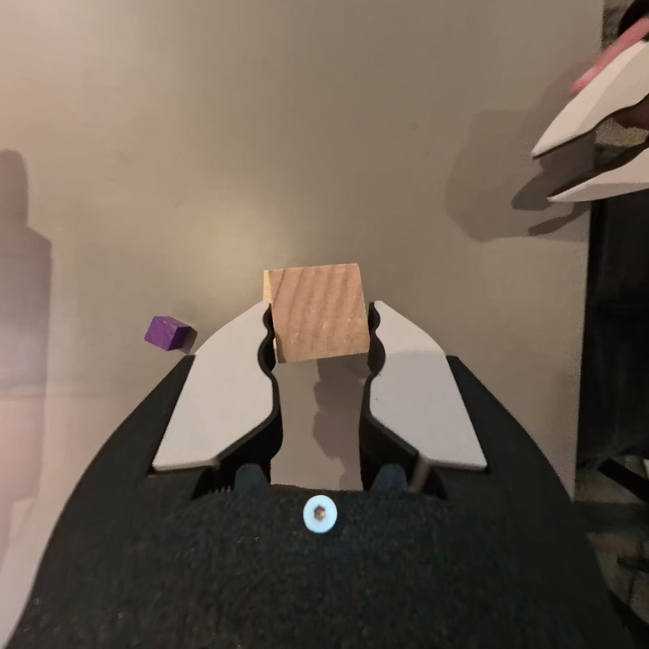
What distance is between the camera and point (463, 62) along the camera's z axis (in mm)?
219

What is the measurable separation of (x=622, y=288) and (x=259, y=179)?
0.427 meters

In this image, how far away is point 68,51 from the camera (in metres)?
0.221

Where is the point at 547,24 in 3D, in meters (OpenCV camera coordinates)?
(0.178, -0.240, 0.217)

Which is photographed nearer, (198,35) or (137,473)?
(137,473)

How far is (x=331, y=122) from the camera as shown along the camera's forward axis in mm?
221

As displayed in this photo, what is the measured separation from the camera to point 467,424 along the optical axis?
69 millimetres

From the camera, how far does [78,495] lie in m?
0.055

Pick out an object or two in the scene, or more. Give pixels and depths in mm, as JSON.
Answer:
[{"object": "small purple cube", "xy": [168, 333], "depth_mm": 205}, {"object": "plain wooden cube", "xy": [317, 313], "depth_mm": 110}]

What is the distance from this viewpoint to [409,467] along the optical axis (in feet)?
0.212

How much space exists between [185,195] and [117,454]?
0.725ft

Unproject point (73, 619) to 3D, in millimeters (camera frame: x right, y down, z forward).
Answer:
(-35, 41, 38)

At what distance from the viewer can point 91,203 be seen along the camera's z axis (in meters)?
0.224

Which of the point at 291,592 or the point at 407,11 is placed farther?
the point at 407,11

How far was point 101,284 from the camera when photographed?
22.5 centimetres

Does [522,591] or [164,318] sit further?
[164,318]

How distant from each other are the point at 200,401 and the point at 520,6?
1.192 feet

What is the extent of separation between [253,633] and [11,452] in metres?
0.324
